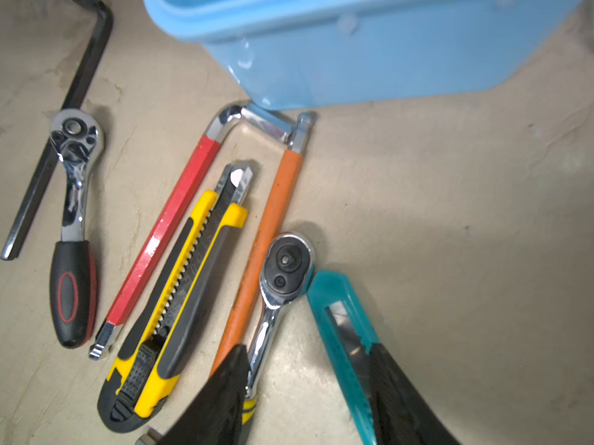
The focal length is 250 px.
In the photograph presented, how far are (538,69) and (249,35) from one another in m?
0.134

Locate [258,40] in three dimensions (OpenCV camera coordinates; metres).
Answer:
(-0.014, -0.061, 0.090)

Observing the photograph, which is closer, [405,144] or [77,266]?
[405,144]

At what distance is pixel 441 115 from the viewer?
4.92 inches

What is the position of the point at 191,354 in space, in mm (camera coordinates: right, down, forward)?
(-61, 72, 149)

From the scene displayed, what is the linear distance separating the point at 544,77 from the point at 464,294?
0.104 m

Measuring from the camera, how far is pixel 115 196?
0.185 m

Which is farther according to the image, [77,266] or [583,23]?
[77,266]

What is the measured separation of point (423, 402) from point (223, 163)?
0.148 meters

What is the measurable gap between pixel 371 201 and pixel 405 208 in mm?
18

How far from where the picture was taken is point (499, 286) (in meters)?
0.113

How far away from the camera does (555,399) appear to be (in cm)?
10.4

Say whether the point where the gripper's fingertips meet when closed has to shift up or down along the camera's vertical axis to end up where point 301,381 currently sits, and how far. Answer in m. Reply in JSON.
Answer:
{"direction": "down", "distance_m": 0.032}

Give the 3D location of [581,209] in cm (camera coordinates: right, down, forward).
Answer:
(12.7, -0.5, 10.6)

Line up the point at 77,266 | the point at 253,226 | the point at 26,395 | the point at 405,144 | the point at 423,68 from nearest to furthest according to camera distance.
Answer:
the point at 423,68 < the point at 405,144 < the point at 253,226 < the point at 77,266 < the point at 26,395

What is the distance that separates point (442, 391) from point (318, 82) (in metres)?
0.149

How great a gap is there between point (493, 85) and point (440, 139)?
0.032m

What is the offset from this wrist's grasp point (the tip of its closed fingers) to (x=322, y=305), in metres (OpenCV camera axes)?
(0.010, -0.010, 0.032)

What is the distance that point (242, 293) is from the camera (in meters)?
0.140

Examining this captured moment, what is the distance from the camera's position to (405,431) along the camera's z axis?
0.205ft

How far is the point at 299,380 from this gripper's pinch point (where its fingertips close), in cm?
5.3

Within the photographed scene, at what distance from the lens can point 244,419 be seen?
13.3 centimetres

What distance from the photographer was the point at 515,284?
0.111 meters

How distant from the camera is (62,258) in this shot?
0.552 ft

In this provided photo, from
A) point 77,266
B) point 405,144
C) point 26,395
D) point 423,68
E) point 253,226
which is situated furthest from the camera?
point 26,395

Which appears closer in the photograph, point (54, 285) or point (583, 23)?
point (583, 23)

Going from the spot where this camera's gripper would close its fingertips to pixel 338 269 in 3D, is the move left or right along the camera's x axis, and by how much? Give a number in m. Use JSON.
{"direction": "right", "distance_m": 0.019}
